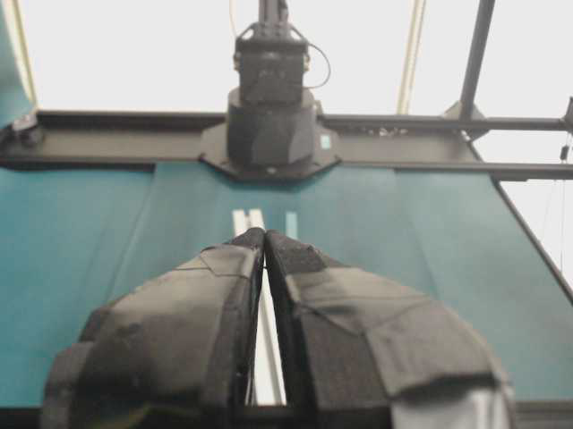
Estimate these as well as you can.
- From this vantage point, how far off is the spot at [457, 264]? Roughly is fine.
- 23 in
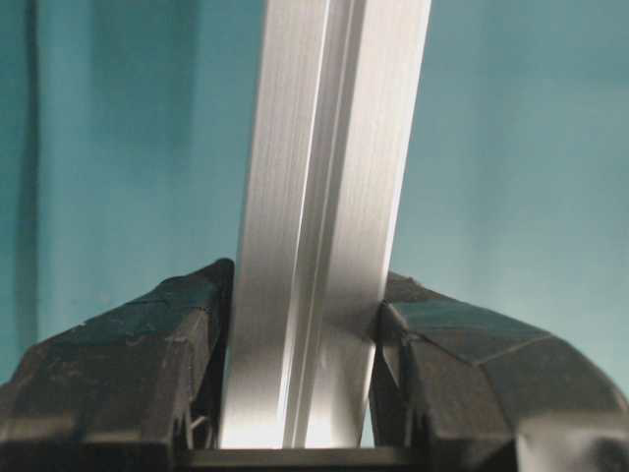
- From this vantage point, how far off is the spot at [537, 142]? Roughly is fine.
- 15 in
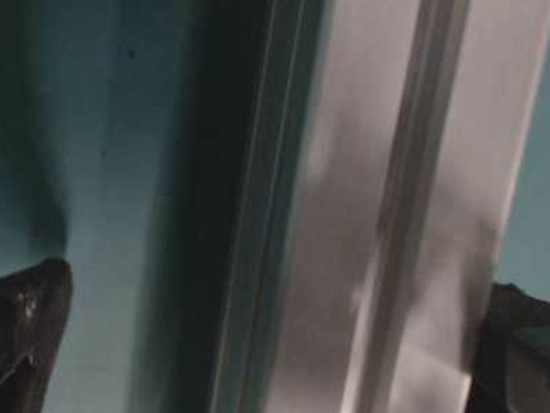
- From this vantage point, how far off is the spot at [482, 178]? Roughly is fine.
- 5 in
